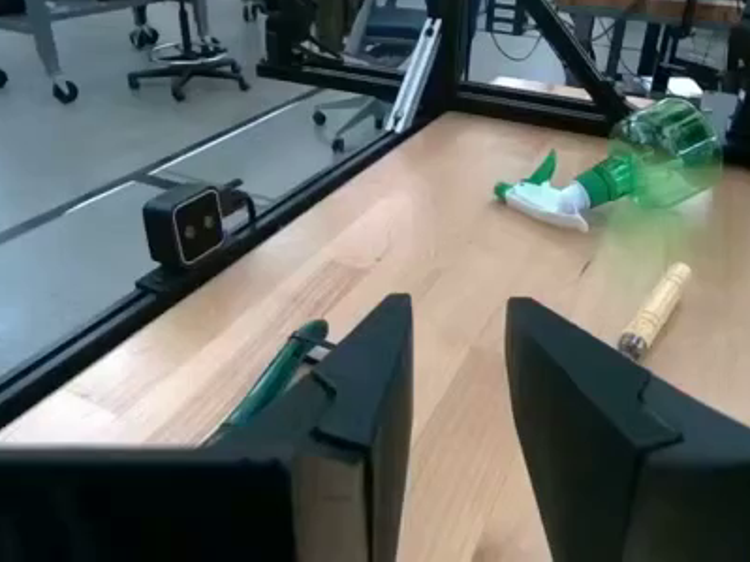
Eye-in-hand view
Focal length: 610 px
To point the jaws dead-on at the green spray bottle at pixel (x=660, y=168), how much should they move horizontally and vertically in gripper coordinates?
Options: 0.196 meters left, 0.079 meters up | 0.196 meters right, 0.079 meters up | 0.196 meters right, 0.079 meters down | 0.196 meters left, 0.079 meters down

0.196 meters right, 0.079 meters down

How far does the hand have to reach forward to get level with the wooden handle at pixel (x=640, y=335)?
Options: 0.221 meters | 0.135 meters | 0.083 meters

0.221 meters

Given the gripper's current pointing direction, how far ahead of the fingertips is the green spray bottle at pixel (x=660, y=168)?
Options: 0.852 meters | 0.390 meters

0.390 meters

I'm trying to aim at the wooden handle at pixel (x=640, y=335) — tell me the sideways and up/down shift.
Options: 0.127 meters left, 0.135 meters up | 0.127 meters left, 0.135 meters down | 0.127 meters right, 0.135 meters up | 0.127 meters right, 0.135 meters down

0.127 meters right, 0.135 meters down

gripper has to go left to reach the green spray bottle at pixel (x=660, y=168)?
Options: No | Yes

No

